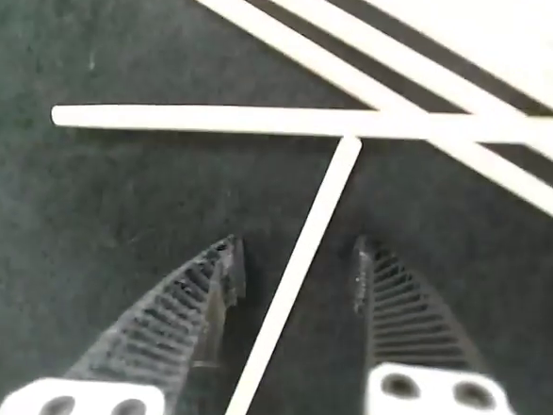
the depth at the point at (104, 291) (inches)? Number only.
5.2
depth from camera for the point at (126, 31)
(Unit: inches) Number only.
4.4
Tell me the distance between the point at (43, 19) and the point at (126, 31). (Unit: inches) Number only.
0.9
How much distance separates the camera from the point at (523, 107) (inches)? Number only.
4.2
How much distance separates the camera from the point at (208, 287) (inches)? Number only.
4.2
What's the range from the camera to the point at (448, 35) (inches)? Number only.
4.1
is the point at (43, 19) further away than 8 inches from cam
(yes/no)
No.
